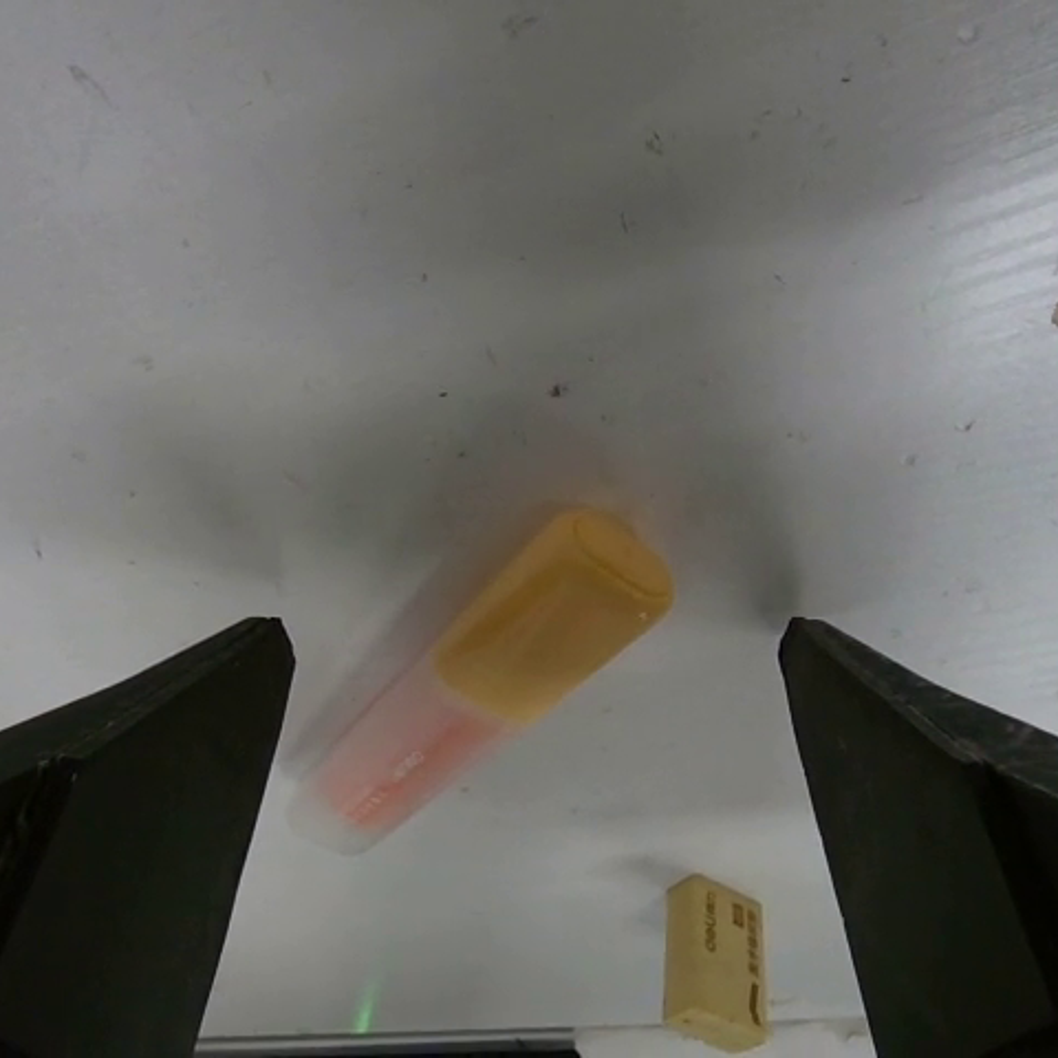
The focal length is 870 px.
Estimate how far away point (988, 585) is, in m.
0.141
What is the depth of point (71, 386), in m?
0.140
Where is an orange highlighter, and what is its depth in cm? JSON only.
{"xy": [585, 589], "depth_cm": 13.2}
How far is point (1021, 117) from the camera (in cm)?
9.9
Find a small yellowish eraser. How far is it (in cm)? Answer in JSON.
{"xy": [717, 979], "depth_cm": 19.2}
